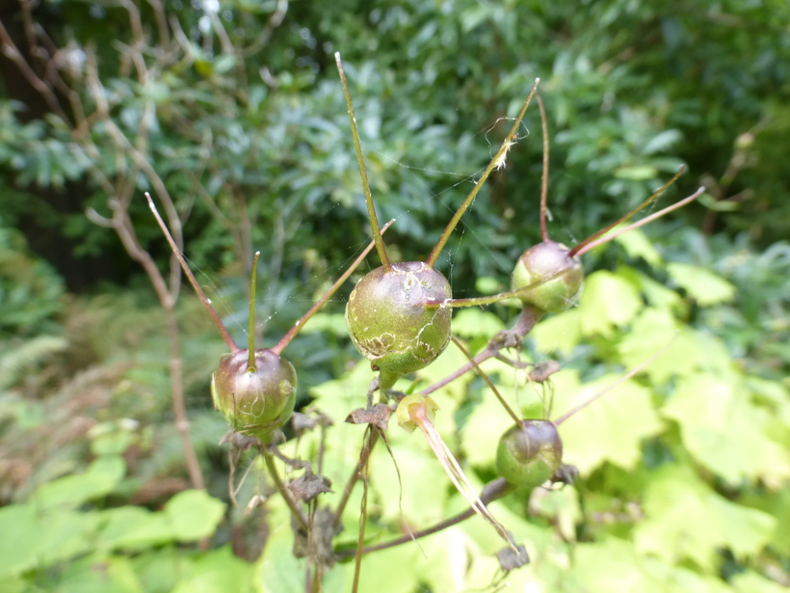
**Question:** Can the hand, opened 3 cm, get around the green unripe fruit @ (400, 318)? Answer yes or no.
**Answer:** yes

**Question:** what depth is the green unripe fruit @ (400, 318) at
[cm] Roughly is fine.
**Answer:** 6 cm

